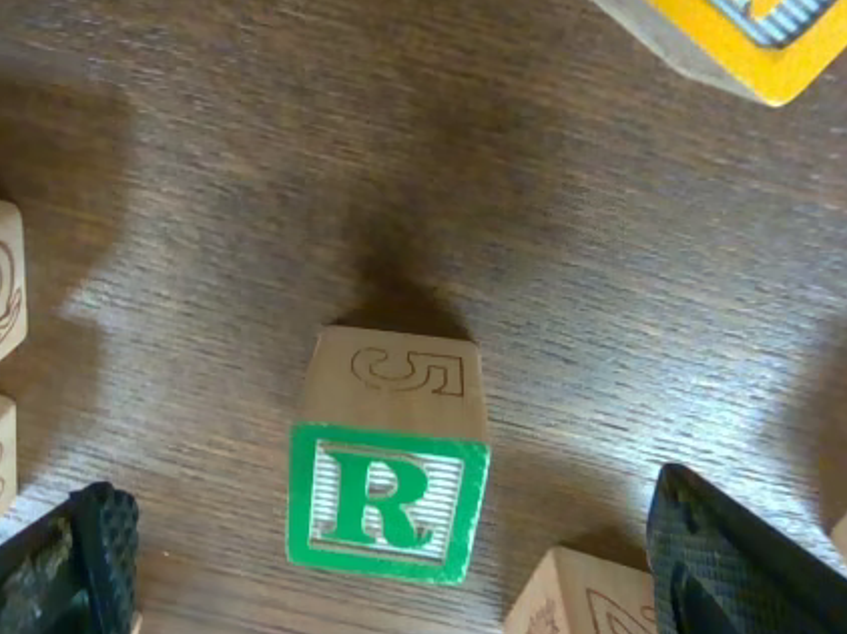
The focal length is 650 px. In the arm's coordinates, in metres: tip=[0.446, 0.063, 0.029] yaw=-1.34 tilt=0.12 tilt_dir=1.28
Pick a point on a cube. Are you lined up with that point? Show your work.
Cube: pixel (390, 454)
Going straight down, the gripper lands at: (367, 490)
Offset right in the picture ≈ 0.004 m
Offset up in the picture ≈ 0.006 m
Picture right, in the arm's axes = (cos(yaw), sin(yaw)) = (cos(-1.34), sin(-1.34)) = (0.229, -0.973)
Picture up, in the arm's axes = (-sin(yaw), cos(yaw)) = (0.973, 0.229)
Move = offset right × picture right + offset up × picture up = 0.004 × (0.229, -0.973) + 0.006 × (0.973, 0.229) = (0.007, -0.003) m
New position = tip + move = (0.446, 0.063) + (0.007, -0.003) = (0.453, 0.060) m
Length of the move = √(0.007² + (-0.003)²) = 0.008 m
Lined up (within 0.02 m)? 0.008 < 0.02, so yes
